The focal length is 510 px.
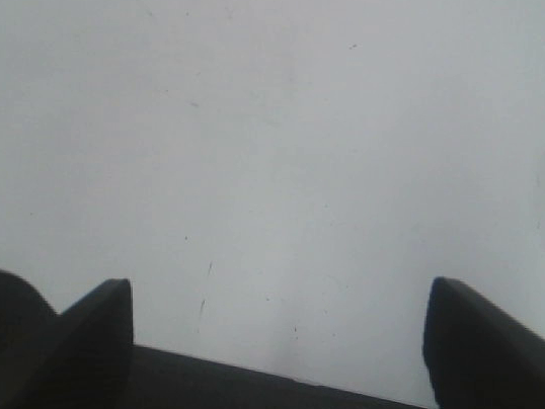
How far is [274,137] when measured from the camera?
1.214 feet

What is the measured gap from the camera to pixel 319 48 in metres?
0.400

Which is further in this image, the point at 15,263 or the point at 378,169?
the point at 378,169

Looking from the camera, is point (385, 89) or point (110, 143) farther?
point (385, 89)

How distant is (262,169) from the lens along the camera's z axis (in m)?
0.361

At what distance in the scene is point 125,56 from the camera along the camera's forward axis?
1.233 ft

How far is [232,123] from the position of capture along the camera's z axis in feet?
1.214

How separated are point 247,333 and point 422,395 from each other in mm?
117

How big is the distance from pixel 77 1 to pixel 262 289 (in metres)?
0.259

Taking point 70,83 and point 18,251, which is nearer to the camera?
point 18,251

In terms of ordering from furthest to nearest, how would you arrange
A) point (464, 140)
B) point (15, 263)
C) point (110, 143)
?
point (464, 140) → point (110, 143) → point (15, 263)

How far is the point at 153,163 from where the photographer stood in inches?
13.88

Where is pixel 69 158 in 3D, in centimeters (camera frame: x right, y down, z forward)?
(-13.8, -3.1, 34.6)

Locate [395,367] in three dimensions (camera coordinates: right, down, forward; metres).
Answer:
(0.079, 0.105, 0.330)

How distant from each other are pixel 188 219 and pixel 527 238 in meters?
0.244

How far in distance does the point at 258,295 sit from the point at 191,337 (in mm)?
49

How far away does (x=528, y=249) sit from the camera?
1.206 ft

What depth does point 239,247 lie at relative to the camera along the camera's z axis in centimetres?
34.2

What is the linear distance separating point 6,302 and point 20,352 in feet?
0.838

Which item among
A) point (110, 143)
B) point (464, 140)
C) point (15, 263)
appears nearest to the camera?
point (15, 263)

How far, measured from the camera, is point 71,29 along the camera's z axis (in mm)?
377

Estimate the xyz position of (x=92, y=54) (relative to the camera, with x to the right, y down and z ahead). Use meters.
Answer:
(-0.132, -0.111, 0.373)

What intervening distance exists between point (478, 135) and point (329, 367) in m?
0.212
